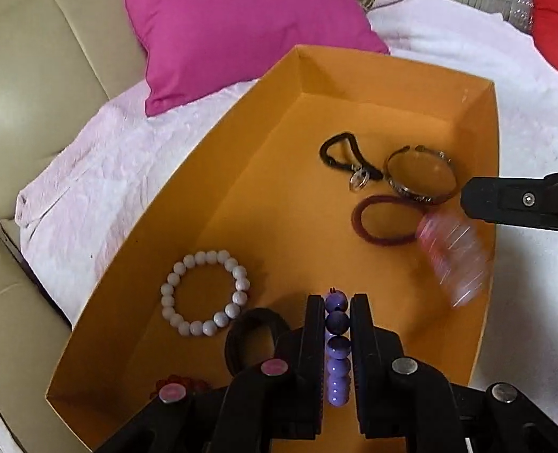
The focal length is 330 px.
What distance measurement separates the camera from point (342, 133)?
0.888 ft

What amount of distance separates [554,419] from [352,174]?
0.802 ft

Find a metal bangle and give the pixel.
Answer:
(420, 177)

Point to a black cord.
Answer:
(345, 153)

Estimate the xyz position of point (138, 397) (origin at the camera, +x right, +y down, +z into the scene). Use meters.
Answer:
(-0.096, 0.110, 0.178)

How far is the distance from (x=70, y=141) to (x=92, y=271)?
0.675 ft

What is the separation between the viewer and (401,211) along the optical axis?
228 mm

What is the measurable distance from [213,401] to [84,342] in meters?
0.138

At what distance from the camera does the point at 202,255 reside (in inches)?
9.04

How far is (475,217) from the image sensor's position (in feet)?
0.406

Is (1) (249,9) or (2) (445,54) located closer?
(1) (249,9)

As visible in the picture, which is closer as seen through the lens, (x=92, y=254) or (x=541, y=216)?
(x=541, y=216)

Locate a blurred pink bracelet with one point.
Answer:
(454, 259)

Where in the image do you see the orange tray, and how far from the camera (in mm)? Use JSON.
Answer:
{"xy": [247, 185], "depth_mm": 269}

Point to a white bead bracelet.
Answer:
(205, 293)

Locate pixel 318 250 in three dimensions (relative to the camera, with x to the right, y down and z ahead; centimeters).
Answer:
(2.7, 1.6, 22.2)

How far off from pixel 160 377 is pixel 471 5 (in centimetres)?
121.1

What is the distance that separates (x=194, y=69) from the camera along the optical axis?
0.354m

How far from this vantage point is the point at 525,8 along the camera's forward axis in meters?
0.630

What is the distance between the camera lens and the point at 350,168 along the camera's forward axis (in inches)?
9.95

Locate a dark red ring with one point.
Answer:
(385,221)

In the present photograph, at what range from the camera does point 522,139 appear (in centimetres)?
28.9

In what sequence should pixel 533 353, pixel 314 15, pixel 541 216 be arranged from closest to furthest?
pixel 541 216
pixel 533 353
pixel 314 15
